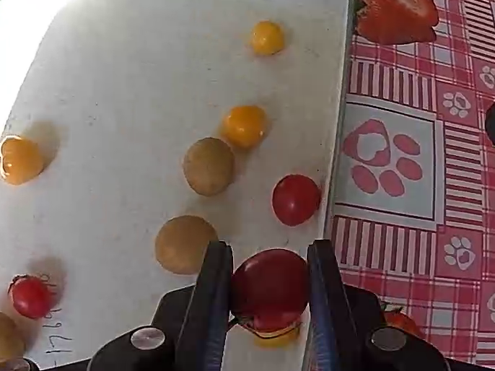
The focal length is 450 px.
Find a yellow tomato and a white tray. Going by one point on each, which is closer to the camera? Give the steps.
Yellow tomato: at (243, 126), depth ~ 21.4 cm
White tray: at (111, 51), depth ~ 24.5 cm
Comparison: 21.4 < 24.5
Closer to the camera: yellow tomato
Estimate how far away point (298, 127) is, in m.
0.236
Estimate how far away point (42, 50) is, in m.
0.241
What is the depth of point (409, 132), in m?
0.246
